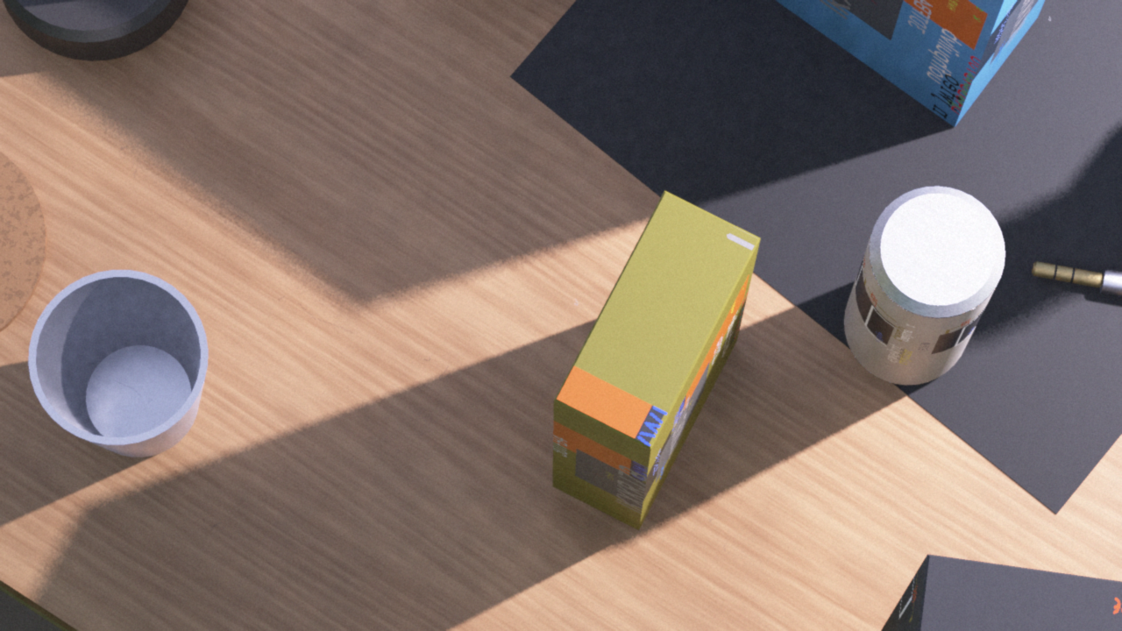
Can you tell how far the point at (715,289) is from the camera in feet?
=> 4.6
I'd like to know which is nearer the camera: the point at (1002,566) or the point at (163,407).
=> point at (1002,566)
What's the distance to the plug seen at (1082,277) from the camera position in feet?
=> 5.2
How far from the camera would you say the cup seen at (120,362) is in feet?
=> 5.2
Please verify whether the lens is less than 2ft from the can seen at (923,284).
=> Nope
What's the z-distance of the box seen at (651,359) from the camera in feet?
=> 4.6
